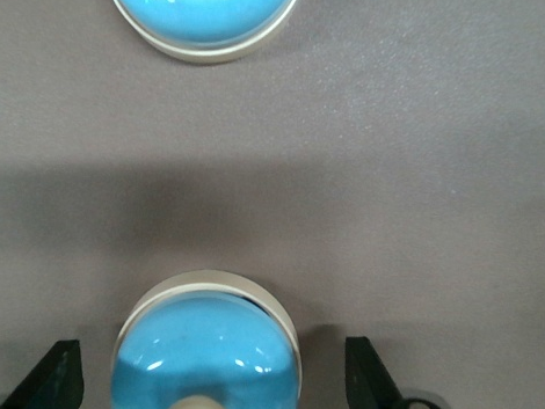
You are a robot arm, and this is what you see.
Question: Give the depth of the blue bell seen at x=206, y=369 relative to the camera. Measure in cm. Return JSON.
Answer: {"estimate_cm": 12.2}

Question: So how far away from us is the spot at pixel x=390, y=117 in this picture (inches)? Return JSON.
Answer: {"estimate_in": 5.8}

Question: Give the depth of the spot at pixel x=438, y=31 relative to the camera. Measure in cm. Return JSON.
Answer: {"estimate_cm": 14.5}

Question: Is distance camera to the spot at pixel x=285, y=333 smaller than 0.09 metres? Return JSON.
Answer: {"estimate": false}

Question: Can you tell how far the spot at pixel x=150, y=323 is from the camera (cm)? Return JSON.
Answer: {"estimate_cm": 12.9}

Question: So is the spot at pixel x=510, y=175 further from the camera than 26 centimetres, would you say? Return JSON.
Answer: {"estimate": false}

